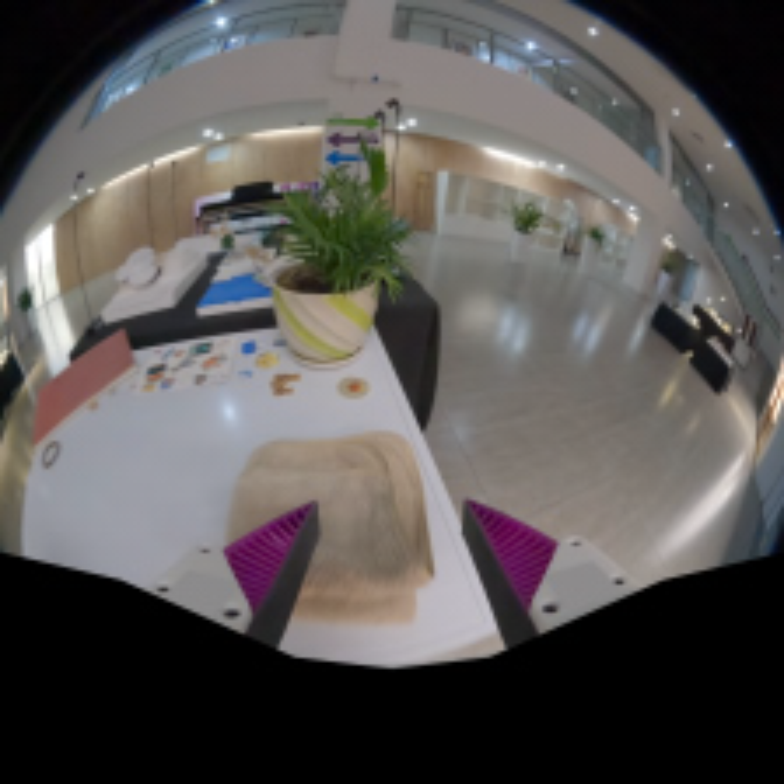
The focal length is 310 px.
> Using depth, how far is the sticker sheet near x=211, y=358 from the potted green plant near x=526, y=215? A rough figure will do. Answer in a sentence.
From the sticker sheet near x=211, y=358 to the potted green plant near x=526, y=215 it is 5186 mm.
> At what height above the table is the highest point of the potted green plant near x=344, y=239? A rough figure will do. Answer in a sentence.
The top of the potted green plant near x=344, y=239 is 314 mm above the table.
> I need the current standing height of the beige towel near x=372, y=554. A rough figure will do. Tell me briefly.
The beige towel near x=372, y=554 rises 27 mm from the table.
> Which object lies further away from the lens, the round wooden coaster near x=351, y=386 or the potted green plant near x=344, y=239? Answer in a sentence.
When the round wooden coaster near x=351, y=386 and the potted green plant near x=344, y=239 are compared by camera distance, the farther is the round wooden coaster.
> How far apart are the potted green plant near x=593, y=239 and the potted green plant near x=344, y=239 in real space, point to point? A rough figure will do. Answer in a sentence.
Measured point to point, the potted green plant near x=593, y=239 and the potted green plant near x=344, y=239 are 6520 mm apart.
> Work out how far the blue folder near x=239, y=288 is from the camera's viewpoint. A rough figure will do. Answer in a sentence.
Relative to the camera, the blue folder near x=239, y=288 sits at a depth of 754 mm.
